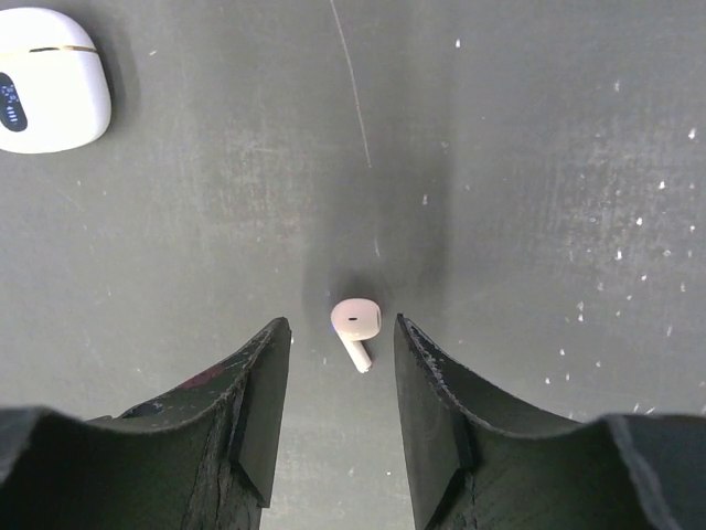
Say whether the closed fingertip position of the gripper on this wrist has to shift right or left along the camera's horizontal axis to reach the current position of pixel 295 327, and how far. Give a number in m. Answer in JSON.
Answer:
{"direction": "left", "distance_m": 0.020}

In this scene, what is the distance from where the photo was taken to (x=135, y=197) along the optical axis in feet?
0.564

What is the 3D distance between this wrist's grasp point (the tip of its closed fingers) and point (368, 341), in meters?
0.024

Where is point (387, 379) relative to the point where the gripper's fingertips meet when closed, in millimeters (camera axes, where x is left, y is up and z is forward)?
(-18, -24, 23)

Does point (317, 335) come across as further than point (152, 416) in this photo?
Yes

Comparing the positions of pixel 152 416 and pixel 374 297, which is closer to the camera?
pixel 152 416

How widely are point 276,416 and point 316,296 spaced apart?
5.7cm

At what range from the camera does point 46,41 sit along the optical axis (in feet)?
0.453

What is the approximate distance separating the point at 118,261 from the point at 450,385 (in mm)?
157

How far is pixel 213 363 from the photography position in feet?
0.626

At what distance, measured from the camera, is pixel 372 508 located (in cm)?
19.7

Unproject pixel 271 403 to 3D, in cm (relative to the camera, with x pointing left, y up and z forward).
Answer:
(2.1, -3.5, 11.2)

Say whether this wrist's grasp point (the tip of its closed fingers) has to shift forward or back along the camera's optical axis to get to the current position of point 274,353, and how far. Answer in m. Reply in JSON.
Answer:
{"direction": "back", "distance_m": 0.032}

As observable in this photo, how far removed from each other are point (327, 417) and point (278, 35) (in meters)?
0.148

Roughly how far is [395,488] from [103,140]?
0.189m

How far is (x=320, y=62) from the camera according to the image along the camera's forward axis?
13.9 cm

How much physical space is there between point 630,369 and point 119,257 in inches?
7.99

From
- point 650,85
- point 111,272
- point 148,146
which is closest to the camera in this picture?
point 650,85

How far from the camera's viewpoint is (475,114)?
0.133 metres

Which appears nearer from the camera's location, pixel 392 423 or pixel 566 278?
pixel 566 278

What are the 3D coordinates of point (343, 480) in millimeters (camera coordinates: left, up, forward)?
(4, -97, 196)

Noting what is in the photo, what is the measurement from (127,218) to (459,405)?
0.156 metres

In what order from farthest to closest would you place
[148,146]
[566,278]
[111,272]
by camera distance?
1. [111,272]
2. [148,146]
3. [566,278]

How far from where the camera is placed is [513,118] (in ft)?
0.431

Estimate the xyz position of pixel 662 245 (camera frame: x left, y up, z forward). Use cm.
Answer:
(-9.6, 0.7, 13.3)

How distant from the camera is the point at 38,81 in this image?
14.1 cm

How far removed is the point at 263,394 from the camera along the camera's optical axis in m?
0.100
